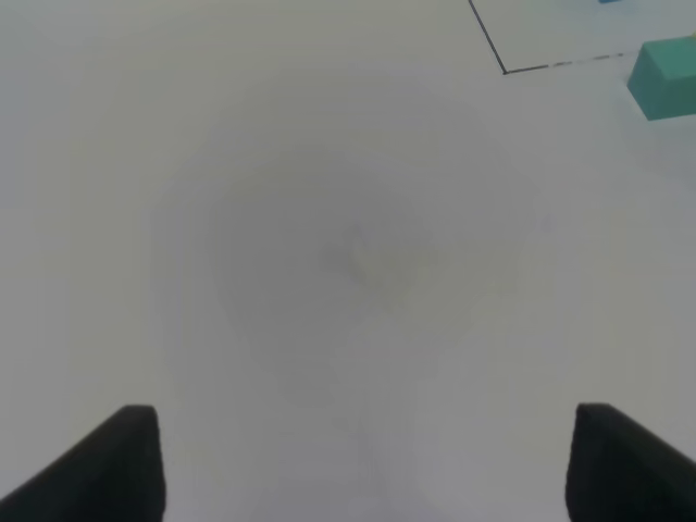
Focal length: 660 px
Tell me the distance from the viewpoint to the teal-green cube near [666, 77]. Report lengths in cm. 46
The surface at [410, 161] is how far from the camera, in cm? 47
From this vantage point, how far off is the surface at [162, 360], in cm? 39
